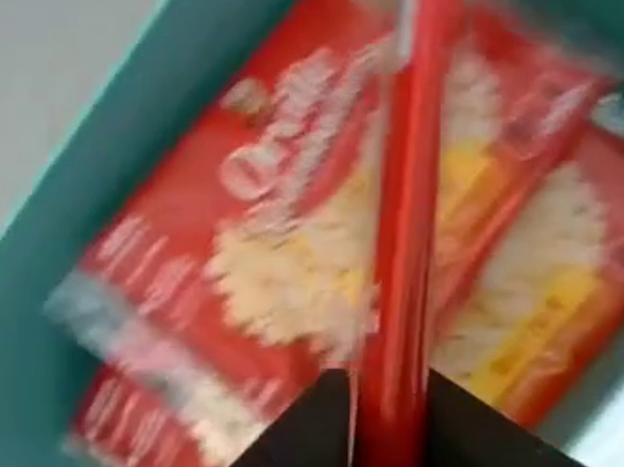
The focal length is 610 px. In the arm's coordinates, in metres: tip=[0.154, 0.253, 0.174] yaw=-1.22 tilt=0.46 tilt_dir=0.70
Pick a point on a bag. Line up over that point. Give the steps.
Bag: at (390, 407)
Where the gripper would land: (380, 406)
Gap right in the image ~ 0.003 m
Gap up in the image ~ 0.002 m
Image right, in the arm's axes = (cos(yaw), sin(yaw)) = (cos(-1.22), sin(-1.22)) = (0.344, -0.939)
Image up, in the arm's axes = (-sin(yaw), cos(yaw)) = (0.939, 0.344)
Move = gap right * image right + gap up * image up = 0.003 * (0.344, -0.939) + 0.002 * (0.939, 0.344) = (0.003, -0.002) m
New position = tip + move = (0.154, 0.253) + (0.003, -0.002) = (0.157, 0.251) m
Length of the move = sqrt(0.003**2 + (-0.002)**2) = 0.004 m
Lined up to begin with (within 0.02 m)? 0.004 < 0.02, so yes
